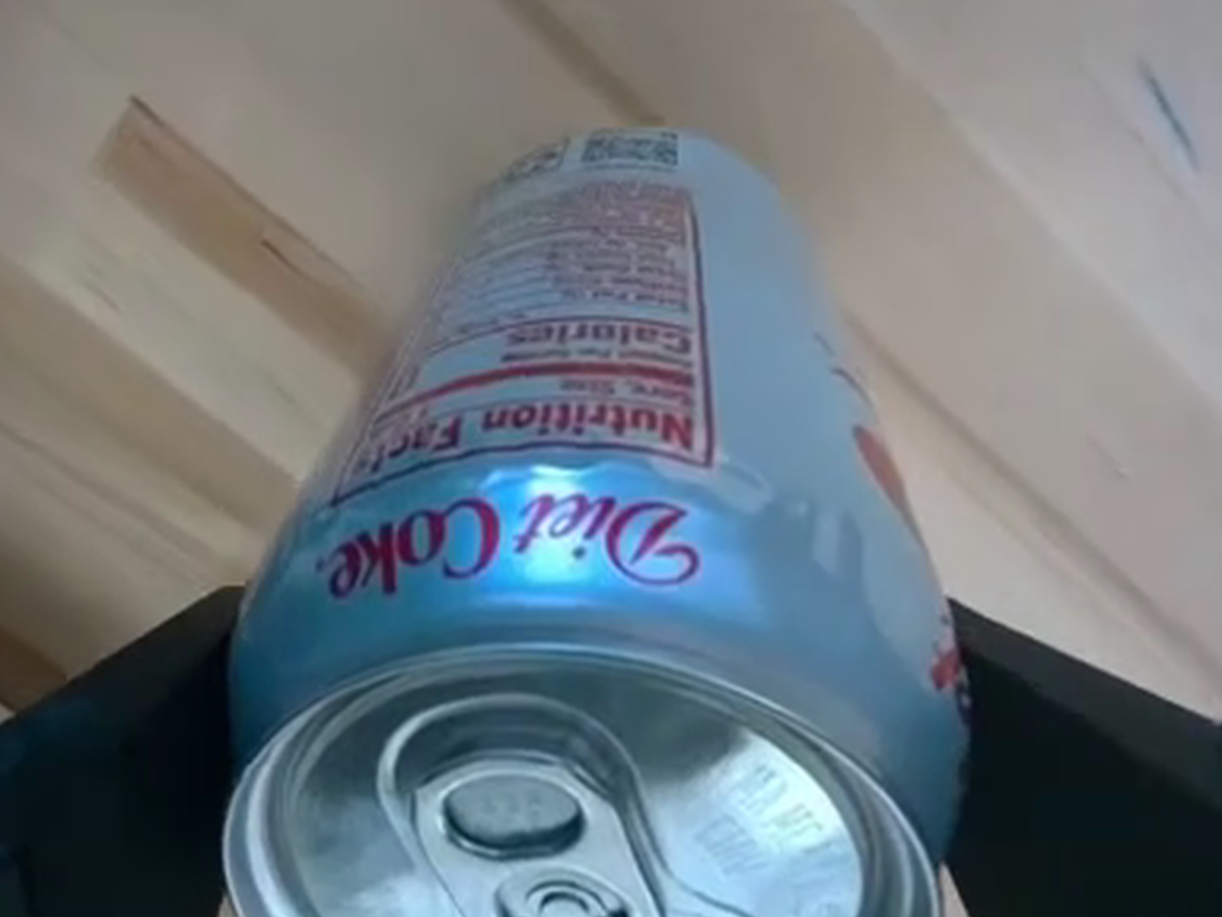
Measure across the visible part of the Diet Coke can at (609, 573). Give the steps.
Actual span ≈ 5.7 cm
Edge pixels: (259, 573), (934, 573)
Apparent span = 934 - 259 = 675 px
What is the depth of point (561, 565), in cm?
7.5
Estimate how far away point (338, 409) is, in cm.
20.3
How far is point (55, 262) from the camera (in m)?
0.196
